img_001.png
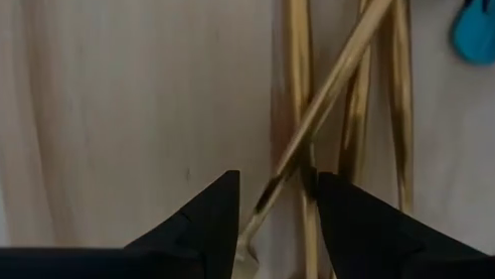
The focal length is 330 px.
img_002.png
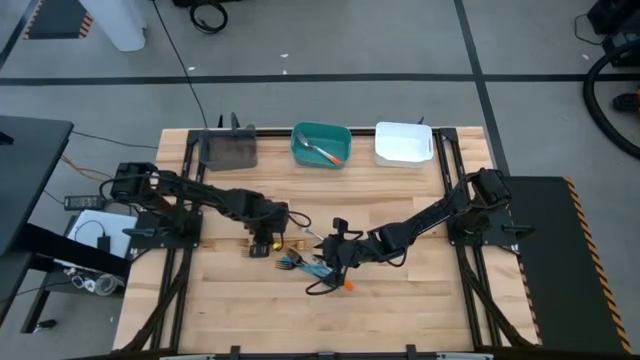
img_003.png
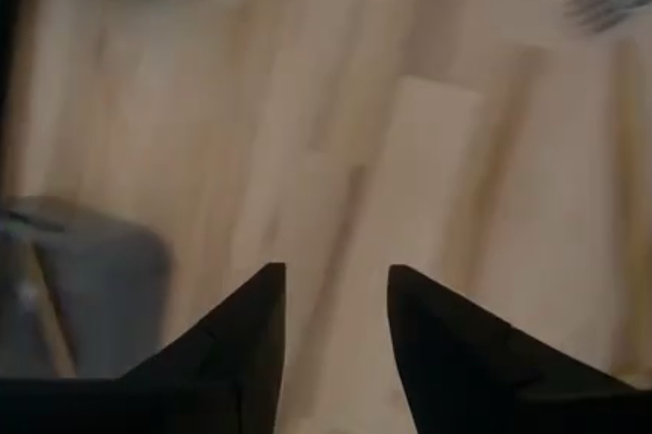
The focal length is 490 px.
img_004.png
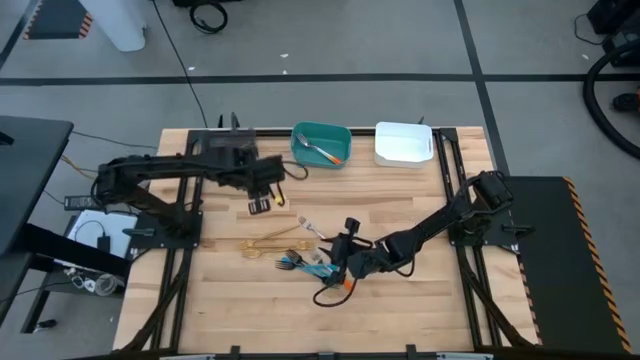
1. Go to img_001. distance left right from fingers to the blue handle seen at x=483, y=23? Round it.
Right 7 centimetres
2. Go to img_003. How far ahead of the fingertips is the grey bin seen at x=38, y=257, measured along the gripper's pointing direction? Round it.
About 20 centimetres
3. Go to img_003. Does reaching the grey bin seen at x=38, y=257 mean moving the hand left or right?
Left
